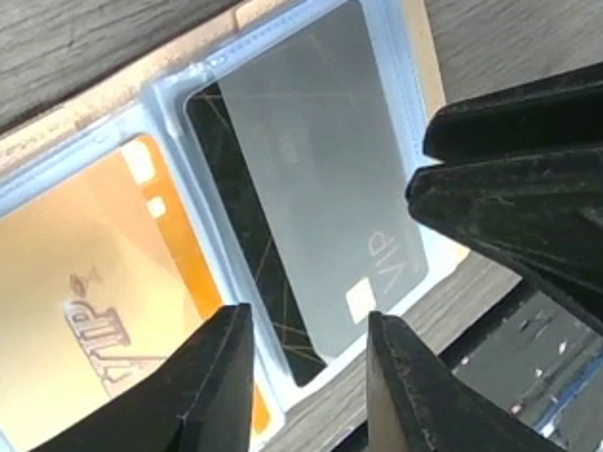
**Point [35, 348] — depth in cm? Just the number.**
16.4

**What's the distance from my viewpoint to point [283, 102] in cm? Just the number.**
18.9

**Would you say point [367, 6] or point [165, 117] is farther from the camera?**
point [367, 6]

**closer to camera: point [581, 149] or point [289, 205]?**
point [581, 149]

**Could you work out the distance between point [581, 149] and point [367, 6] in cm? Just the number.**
7.0

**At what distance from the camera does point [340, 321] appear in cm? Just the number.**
21.9

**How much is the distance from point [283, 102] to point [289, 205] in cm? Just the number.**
2.5

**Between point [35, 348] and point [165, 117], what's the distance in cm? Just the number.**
5.3

